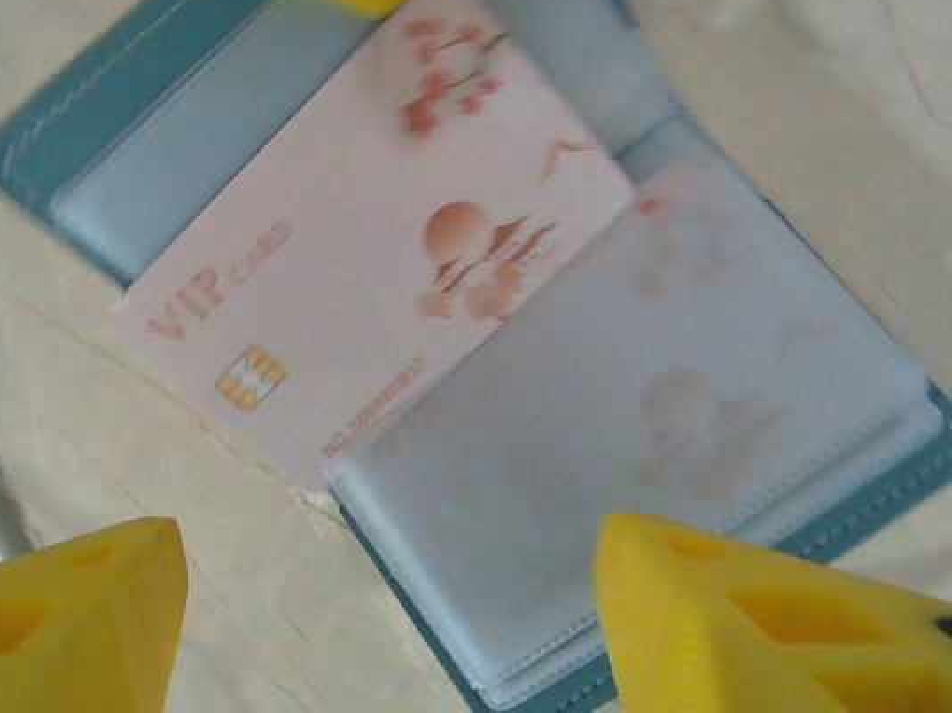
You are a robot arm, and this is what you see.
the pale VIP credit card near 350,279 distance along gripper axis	1.8 inches
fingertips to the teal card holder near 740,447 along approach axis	1.2 inches
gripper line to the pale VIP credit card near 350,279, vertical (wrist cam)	up 0.8 inches
